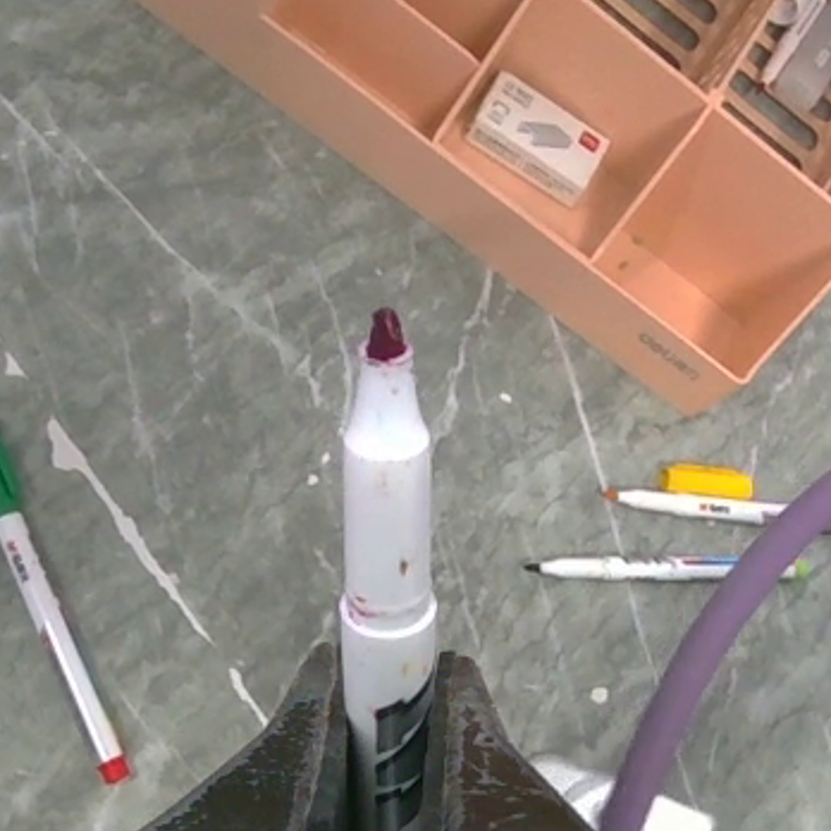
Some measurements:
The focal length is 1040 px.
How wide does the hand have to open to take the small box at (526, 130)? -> 3.3 cm
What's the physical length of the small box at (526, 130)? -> 5.4 cm
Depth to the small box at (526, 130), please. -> 42.6 cm
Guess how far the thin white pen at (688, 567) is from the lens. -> 44.4 cm
